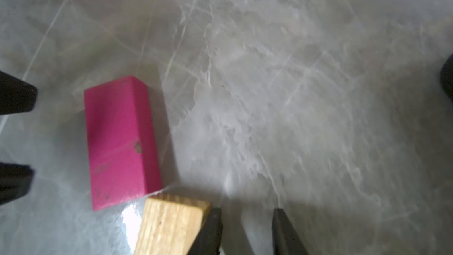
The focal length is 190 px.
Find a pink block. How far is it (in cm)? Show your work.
Pixel: (124, 168)
Opposite edges: (110, 81), (127, 200)
Size in the image = sqrt((127 - 110)^2 + (200 - 81)^2) = 120 px
True size ≈ 5.9 cm
Distance from the camera = focal length * true size / size in the image = 190 * 5.9 / 120 = 9.3 cm
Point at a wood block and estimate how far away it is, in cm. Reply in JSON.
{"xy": [173, 216], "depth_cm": 8.9}
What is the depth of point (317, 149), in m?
0.105
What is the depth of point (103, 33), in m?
0.130
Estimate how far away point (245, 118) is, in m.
0.111
